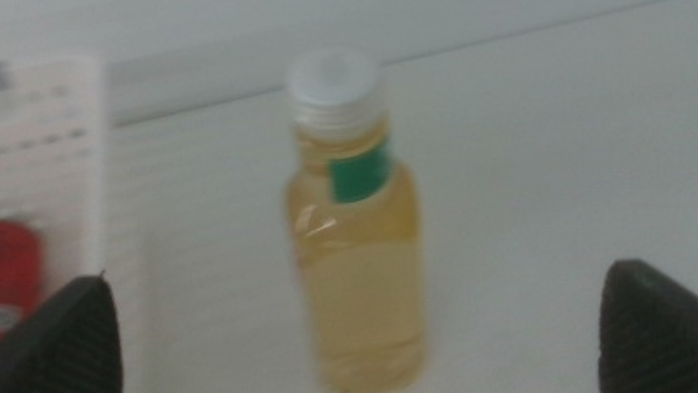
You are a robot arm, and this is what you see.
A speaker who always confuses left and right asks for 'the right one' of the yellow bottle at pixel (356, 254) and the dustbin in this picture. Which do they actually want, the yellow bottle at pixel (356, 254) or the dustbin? the dustbin
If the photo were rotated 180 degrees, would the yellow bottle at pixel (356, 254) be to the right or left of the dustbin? left
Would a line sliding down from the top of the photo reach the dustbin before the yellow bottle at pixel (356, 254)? yes
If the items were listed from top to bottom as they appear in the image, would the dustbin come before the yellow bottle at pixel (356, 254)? yes
